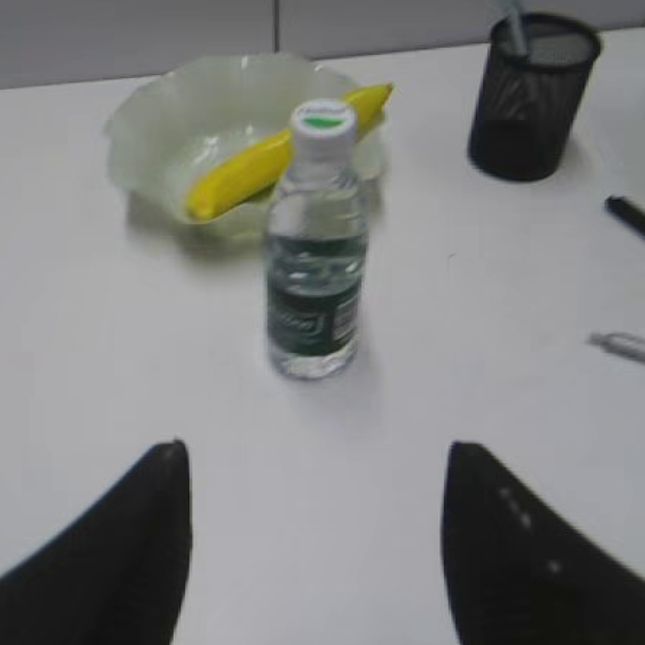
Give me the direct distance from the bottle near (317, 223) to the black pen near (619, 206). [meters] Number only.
0.304
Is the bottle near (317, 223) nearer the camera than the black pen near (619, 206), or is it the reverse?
bottle
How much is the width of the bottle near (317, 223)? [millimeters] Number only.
52
